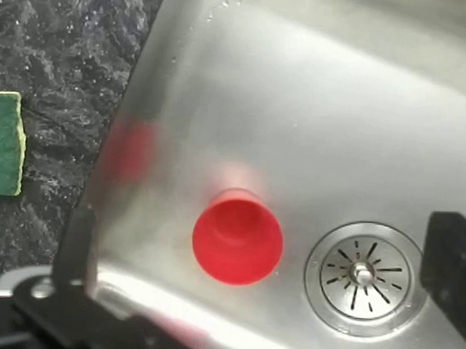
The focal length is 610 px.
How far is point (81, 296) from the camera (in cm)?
11.3
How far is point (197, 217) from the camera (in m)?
0.602
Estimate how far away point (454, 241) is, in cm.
14.5
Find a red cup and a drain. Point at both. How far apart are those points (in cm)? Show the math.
Red cup: at (236, 238), depth ≈ 59.6 cm
Drain: at (364, 290), depth ≈ 60.5 cm
Offset across the image ≈ 13.9 cm
Depth offset = 60.5 - 59.6 = 0.9 cm
Total distance = √(offset across the image² + depth offset²) = √(13.9² + 0.9²) = 13.9 cm
